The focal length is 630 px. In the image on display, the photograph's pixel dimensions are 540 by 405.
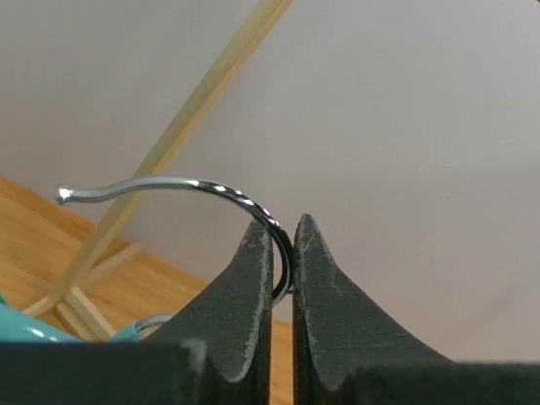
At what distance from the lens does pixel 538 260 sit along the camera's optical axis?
2.448 ft

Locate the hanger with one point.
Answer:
(163, 184)

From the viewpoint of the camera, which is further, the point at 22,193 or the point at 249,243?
the point at 22,193

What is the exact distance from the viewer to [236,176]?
28.01 inches

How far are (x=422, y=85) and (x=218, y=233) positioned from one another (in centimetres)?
31.2

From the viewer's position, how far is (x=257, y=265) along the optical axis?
0.370 ft

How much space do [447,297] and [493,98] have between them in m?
0.299

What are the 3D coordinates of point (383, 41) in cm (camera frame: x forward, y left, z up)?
(58.1, -10.7, 15.2)

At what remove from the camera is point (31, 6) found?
1.980 feet

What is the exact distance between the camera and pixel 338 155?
0.676 metres

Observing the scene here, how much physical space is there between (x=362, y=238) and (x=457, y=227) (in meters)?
0.111

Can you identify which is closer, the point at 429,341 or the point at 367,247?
the point at 367,247

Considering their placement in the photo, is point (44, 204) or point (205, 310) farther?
point (44, 204)

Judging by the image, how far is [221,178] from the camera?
2.349ft

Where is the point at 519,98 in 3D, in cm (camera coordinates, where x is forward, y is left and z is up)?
(60.5, -24.5, 10.2)

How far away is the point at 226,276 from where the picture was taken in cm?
10.9

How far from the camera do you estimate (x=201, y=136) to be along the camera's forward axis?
681 mm

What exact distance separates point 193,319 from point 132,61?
1.888ft
